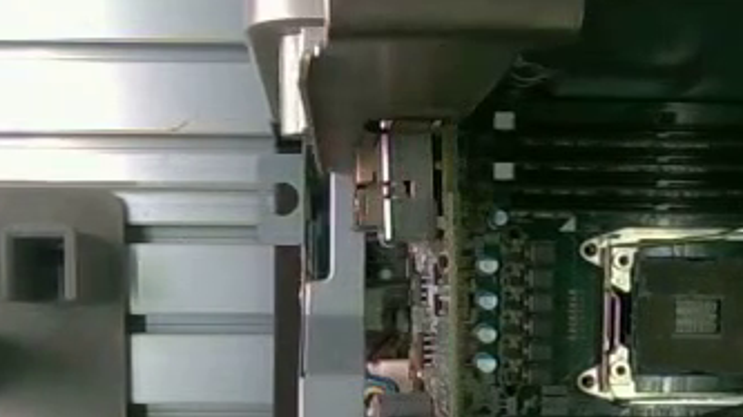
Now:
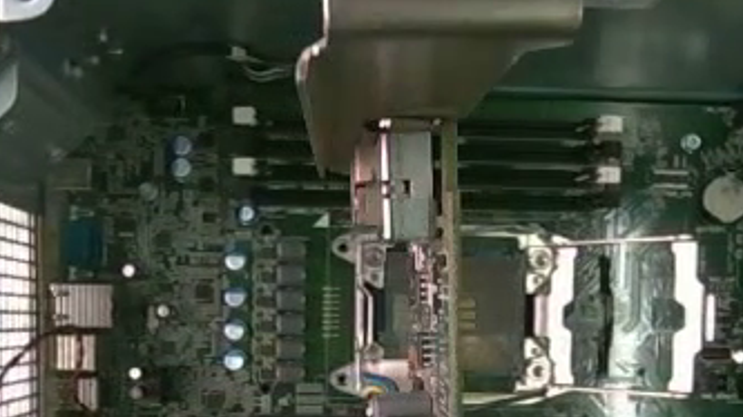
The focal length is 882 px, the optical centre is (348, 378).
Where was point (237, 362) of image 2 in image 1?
[490, 364]
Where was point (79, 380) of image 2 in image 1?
hidden
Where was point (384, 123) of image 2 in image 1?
on the gripper
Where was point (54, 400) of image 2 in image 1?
hidden
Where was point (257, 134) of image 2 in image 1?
[517, 140]
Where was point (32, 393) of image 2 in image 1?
hidden
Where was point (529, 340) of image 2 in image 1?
out of view
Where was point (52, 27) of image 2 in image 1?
hidden
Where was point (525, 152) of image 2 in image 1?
out of view
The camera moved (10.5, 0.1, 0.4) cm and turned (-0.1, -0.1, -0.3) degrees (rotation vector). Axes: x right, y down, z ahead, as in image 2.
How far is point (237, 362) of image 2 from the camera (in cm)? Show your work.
Match in image 1: (490, 364)
Lens distortion: small
Corrected for the turn = (490, 364) rotated by (0.1, 0.1, 0.3) degrees = (492, 363)
Disparity in x = 492 - 237 = 255 px
Pixels from centre = 492 - 348 = 144 px
Depth = (focal length * move right - pixels from centre * move ahead) / disparity = (882 * 10.5 - 144 * 0.4) / 255 = (9261 - 57.6) / 255 = 9203.4 / 255 = 36.1 cm
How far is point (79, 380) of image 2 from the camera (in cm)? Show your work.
Match in image 1: hidden, so can't triangulate
Estimated depth ≈ 35.6 cm
